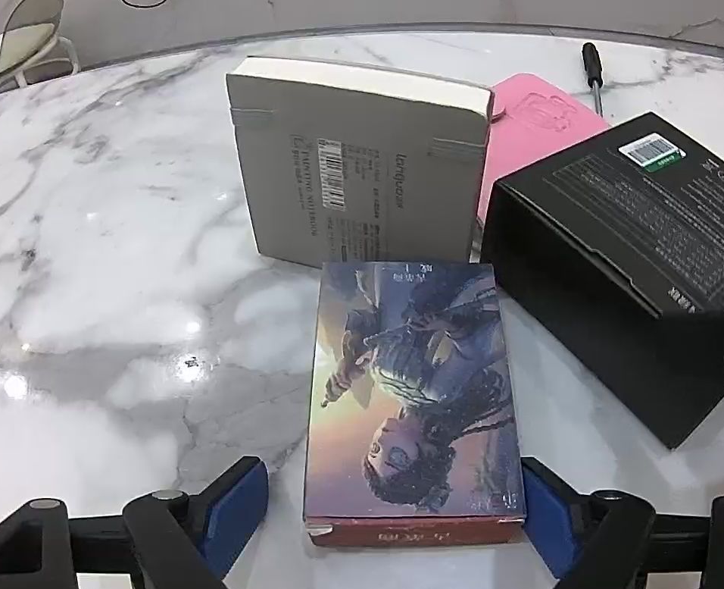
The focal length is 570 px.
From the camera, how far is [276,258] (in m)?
0.218

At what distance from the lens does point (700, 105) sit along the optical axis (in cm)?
30.4

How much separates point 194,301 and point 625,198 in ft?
0.517

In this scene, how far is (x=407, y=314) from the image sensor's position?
16.4 centimetres

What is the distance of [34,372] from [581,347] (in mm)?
196

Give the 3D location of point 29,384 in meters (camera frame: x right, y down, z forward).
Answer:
(-0.125, 0.031, 0.183)

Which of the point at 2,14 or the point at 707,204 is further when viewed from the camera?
the point at 2,14

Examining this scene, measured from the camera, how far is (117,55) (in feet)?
3.993

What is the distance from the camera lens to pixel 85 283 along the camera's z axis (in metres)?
0.214

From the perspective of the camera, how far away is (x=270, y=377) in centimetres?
18.3

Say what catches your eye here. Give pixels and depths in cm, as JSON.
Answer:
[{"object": "illustrated box", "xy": [413, 399], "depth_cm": 14.6}, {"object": "marble table", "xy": [50, 285], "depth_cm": 21.5}, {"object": "grey notebook", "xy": [360, 171], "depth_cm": 16.8}]

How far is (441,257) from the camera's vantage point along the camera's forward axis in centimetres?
18.4

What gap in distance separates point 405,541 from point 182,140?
0.739 ft

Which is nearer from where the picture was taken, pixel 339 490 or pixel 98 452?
pixel 339 490

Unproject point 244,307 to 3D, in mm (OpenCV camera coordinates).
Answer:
(-43, 4, 203)

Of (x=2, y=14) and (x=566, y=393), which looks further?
(x=2, y=14)

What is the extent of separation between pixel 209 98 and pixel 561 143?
0.633ft

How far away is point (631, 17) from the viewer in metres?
1.263
